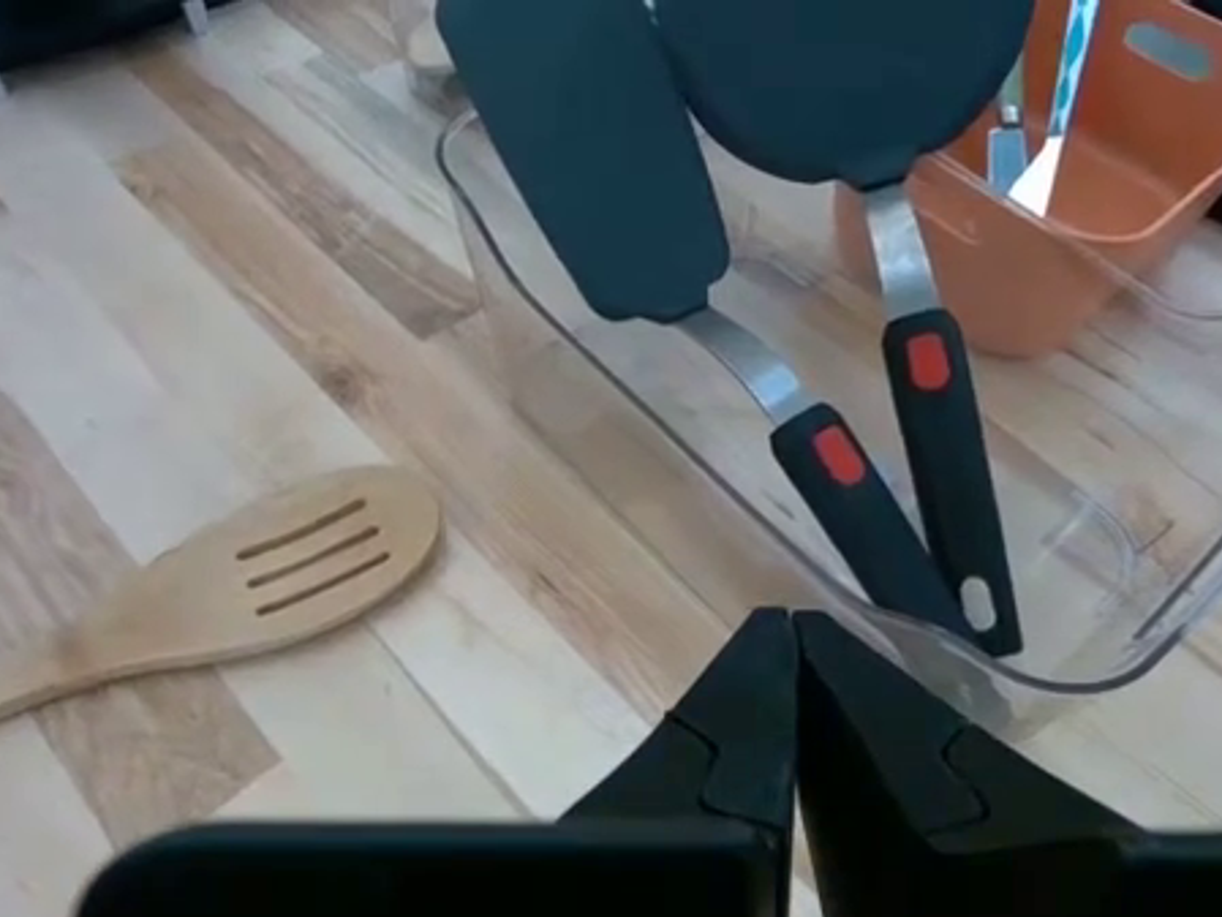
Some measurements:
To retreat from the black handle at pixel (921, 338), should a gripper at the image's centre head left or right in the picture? Left
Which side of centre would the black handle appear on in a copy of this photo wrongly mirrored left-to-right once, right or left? Left
